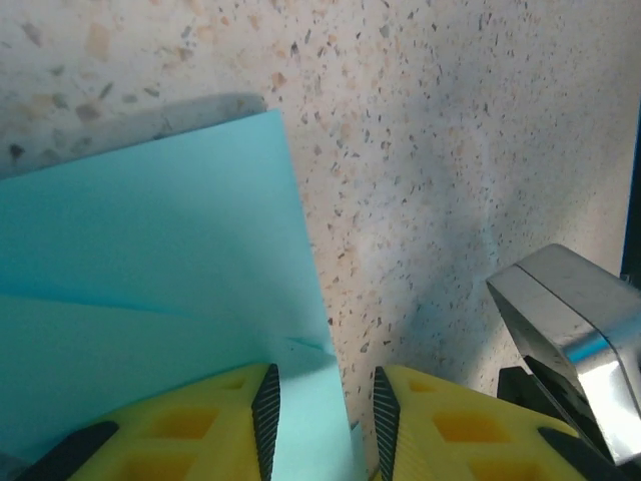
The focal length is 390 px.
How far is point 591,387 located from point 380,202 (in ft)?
0.229

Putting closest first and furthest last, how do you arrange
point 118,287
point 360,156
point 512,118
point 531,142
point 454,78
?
point 118,287 → point 360,156 → point 454,78 → point 512,118 → point 531,142

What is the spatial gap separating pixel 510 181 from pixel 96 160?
18.6cm

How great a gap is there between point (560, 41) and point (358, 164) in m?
0.185

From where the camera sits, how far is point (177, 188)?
0.237 feet

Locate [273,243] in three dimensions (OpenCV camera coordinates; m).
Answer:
(-0.011, 0.001, 0.091)

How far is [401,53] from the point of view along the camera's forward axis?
0.385 ft

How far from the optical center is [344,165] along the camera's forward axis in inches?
4.20

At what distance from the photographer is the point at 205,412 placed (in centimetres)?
6.9

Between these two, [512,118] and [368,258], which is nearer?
[368,258]

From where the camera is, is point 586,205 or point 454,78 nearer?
point 454,78

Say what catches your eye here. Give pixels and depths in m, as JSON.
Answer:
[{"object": "paper", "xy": [151, 261], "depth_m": 0.071}]

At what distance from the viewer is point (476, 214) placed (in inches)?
6.70

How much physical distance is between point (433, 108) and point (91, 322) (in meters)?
0.119

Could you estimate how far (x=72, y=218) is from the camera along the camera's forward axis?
0.061 m

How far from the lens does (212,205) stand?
0.255 feet

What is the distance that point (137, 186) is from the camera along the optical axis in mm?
67

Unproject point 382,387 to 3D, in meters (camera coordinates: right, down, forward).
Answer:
(0.013, 0.031, 0.082)
